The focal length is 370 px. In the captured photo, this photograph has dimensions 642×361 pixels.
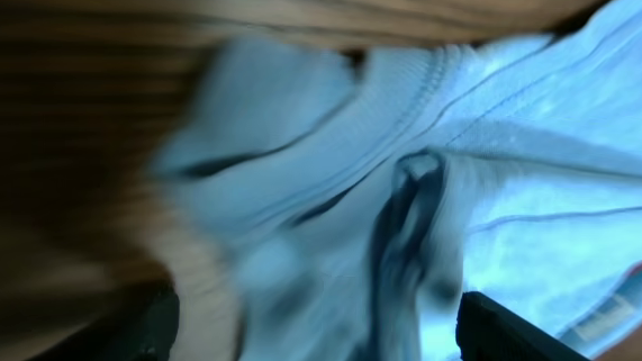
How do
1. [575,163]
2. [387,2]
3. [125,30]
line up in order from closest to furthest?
[125,30]
[387,2]
[575,163]

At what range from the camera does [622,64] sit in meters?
0.13

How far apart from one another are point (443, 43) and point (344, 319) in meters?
0.09

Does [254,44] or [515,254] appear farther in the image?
[515,254]

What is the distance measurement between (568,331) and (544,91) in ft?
0.48

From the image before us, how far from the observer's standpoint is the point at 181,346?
0.11m

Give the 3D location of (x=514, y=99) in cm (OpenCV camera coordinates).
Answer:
(6.3, -2.6, 11.7)

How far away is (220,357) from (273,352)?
1.6cm

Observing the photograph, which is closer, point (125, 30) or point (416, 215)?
point (125, 30)

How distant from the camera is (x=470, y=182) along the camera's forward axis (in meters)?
0.12

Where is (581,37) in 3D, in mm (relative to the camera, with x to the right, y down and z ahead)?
(88, -48, 121)

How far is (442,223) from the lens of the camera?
11.6 centimetres

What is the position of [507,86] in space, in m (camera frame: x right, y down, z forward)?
(0.059, -0.030, 0.114)

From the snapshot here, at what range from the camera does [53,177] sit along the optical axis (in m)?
0.08

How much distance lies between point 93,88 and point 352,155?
63mm

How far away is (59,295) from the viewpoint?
0.09 metres

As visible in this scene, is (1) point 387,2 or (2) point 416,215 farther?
(2) point 416,215

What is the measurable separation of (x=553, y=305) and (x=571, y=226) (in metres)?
0.04

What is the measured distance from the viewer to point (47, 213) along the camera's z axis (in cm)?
7.9

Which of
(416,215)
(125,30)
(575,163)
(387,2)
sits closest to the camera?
(125,30)

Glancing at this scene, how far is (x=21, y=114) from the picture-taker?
70mm

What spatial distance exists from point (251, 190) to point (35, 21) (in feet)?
0.18

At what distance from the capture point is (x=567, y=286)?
176mm
